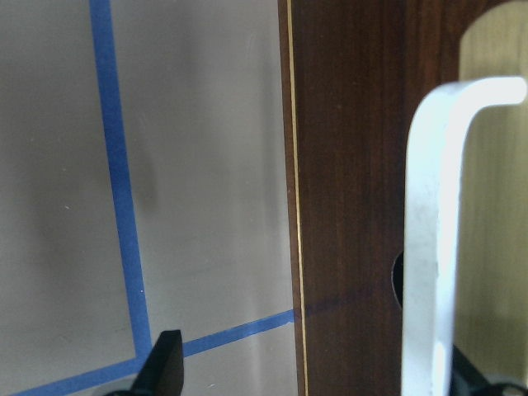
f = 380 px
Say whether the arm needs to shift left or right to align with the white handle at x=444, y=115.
Right, no doubt.
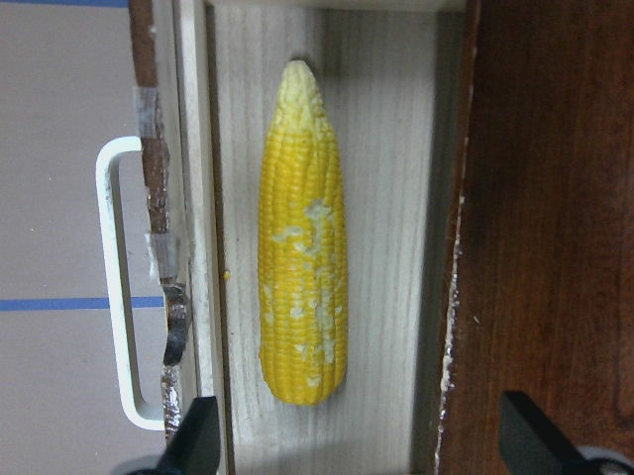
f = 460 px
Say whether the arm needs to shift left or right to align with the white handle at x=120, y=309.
Left, no doubt.
